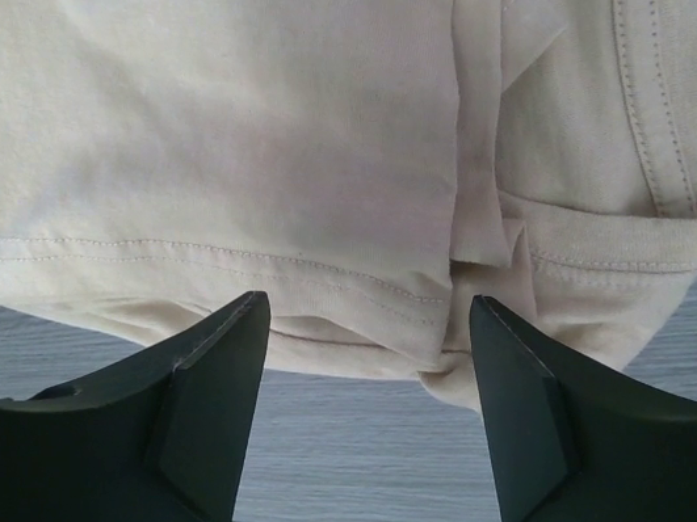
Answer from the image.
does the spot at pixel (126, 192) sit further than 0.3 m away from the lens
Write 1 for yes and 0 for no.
0
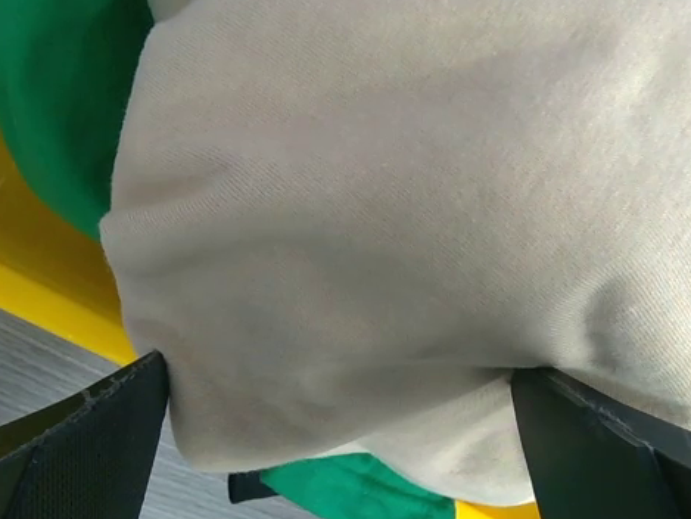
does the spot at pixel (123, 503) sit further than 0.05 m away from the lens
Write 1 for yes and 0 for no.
1
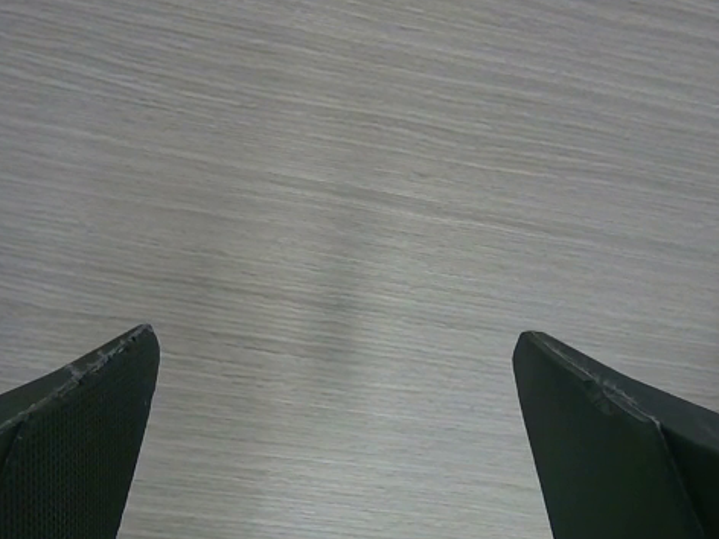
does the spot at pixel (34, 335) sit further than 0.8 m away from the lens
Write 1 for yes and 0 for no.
0
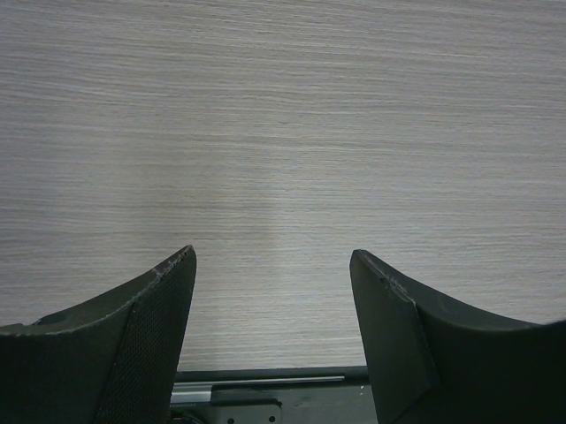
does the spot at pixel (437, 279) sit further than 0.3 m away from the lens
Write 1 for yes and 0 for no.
1
